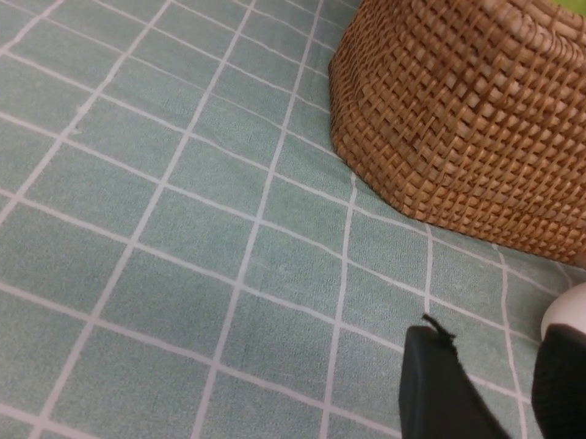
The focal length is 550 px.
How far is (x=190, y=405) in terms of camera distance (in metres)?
0.20

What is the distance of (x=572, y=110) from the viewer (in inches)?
10.49

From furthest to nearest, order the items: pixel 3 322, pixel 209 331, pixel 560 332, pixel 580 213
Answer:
1. pixel 580 213
2. pixel 209 331
3. pixel 3 322
4. pixel 560 332

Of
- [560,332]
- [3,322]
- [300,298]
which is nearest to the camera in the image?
[560,332]

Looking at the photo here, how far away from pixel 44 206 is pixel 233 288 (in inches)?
3.34

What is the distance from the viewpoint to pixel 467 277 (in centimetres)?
30.5

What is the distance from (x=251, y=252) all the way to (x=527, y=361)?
5.93 inches

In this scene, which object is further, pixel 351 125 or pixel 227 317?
pixel 351 125

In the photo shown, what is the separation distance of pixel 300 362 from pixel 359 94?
0.16m

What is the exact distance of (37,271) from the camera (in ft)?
0.67

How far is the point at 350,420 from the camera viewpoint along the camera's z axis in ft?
0.71

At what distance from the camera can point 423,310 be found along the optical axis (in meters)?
0.27

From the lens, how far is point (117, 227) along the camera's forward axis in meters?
0.23

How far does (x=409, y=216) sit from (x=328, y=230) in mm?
58

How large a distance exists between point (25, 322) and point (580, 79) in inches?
9.93

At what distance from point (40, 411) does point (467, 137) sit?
8.78 inches

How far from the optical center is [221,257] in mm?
245

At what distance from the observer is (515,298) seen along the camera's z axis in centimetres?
31.0

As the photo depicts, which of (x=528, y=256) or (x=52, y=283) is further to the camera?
(x=528, y=256)

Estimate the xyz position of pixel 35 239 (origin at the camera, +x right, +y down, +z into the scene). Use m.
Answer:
(-0.100, 0.008, 0.213)

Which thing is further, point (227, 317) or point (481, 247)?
point (481, 247)

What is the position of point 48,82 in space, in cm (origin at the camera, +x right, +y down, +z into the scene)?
(-12.1, -6.8, 27.2)

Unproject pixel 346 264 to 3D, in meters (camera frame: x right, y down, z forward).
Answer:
(0.026, 0.022, 0.274)
